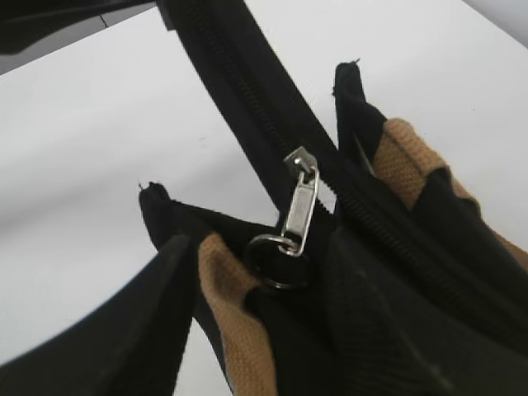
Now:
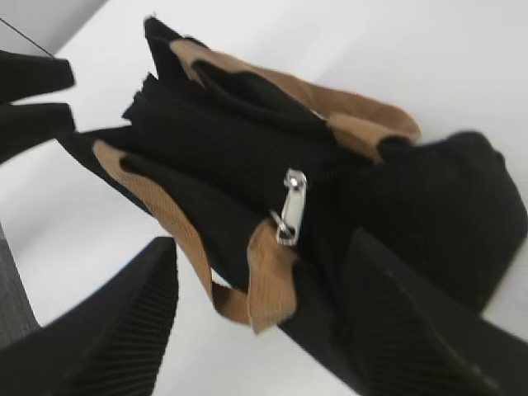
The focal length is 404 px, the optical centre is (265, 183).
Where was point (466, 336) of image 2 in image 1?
on the gripper
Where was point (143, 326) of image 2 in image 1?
on the gripper
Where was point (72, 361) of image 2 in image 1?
on the gripper
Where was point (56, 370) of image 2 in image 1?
on the gripper
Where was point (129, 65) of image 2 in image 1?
[176, 64]
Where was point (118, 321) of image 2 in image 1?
on the gripper
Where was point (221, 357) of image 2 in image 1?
out of view
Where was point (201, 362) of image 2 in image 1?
out of view
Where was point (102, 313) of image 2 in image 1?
on the gripper
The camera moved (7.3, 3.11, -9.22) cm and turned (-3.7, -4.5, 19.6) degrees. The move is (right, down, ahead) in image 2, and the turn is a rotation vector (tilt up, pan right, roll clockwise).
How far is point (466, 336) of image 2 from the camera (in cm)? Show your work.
In image 1: it moves with the camera, so can't triangulate
Depth ≈ 7.0 cm
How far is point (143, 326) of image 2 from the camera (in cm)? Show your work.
In image 1: it moves with the camera, so can't triangulate
Depth ≈ 9.1 cm
